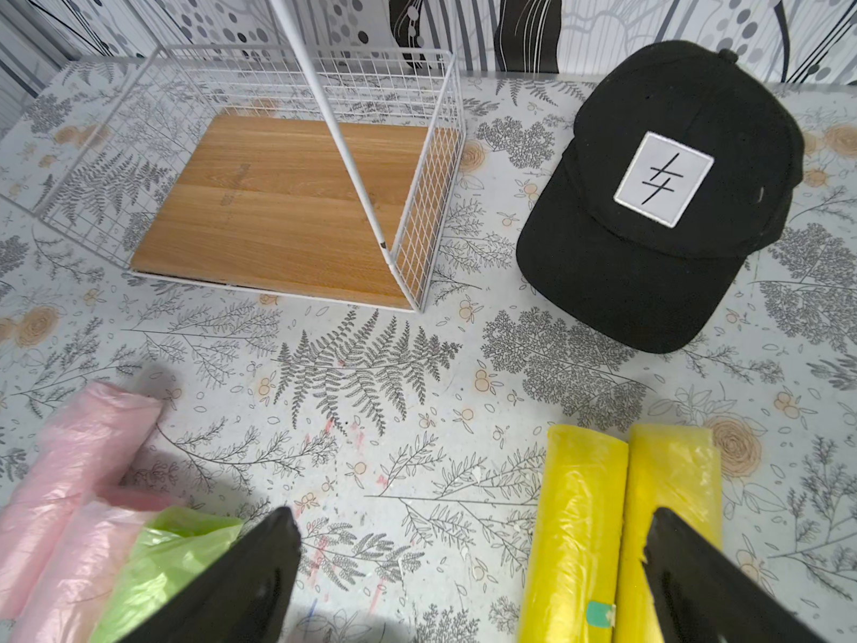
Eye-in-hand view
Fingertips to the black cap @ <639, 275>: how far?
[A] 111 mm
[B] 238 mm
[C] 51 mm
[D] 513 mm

[B]

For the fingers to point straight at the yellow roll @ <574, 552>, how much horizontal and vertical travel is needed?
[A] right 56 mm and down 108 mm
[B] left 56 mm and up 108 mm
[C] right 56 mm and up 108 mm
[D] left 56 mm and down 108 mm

[A]

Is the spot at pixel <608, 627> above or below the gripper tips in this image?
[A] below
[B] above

[A]

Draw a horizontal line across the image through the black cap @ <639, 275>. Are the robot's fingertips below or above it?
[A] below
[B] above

[A]

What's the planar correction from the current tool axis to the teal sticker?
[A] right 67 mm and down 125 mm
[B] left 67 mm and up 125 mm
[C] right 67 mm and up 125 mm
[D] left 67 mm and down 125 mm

[A]

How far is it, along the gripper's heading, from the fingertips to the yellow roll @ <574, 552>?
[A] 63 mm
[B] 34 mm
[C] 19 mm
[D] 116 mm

[A]

